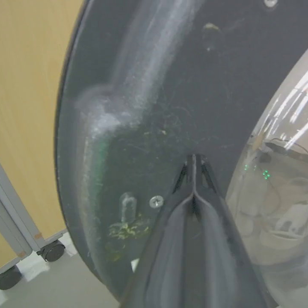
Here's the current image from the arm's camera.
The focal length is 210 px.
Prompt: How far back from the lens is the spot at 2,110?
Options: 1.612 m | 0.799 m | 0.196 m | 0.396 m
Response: 0.396 m

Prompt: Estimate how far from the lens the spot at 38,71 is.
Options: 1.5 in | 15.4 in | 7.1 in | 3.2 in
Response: 15.4 in

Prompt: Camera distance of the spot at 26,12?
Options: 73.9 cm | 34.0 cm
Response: 34.0 cm

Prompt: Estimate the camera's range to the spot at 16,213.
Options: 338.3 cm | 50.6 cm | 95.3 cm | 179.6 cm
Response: 50.6 cm

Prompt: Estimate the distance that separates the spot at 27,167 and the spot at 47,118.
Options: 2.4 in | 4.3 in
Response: 4.3 in

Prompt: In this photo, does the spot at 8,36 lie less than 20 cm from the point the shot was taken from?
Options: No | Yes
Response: No

